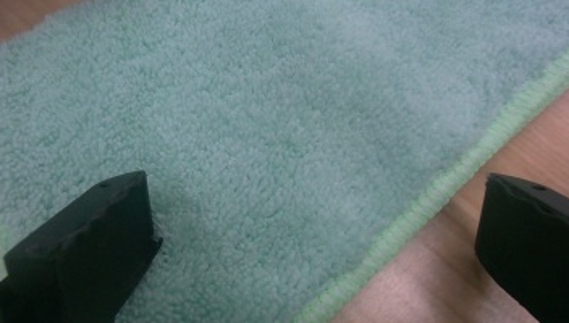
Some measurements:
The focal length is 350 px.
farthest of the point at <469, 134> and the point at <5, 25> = the point at <5, 25>
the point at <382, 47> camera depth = 10.6 centimeters
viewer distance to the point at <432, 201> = 9.1 centimeters
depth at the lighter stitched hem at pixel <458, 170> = 9.3 centimeters
